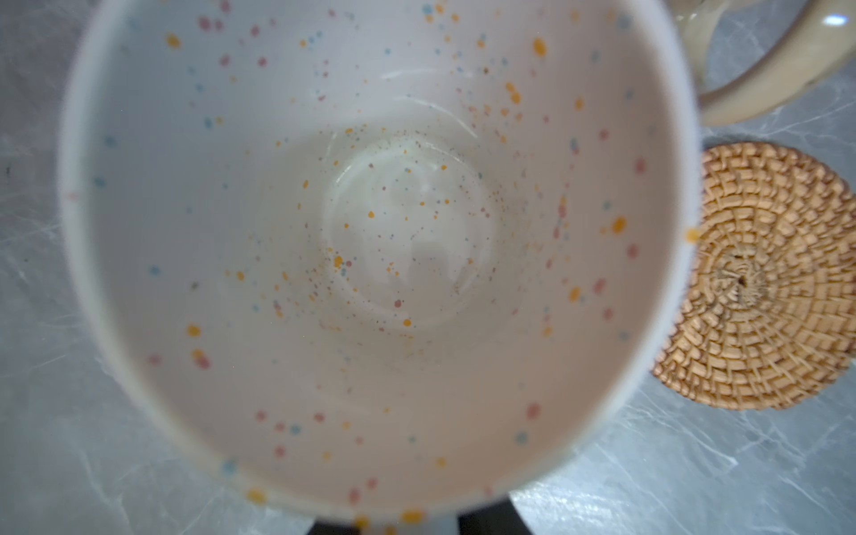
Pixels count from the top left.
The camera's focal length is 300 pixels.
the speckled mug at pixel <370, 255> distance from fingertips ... 0.064 m.
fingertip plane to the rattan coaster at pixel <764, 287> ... 0.047 m.
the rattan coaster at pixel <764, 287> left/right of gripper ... Right.
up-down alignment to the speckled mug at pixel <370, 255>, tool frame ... Up by 0.035 m.
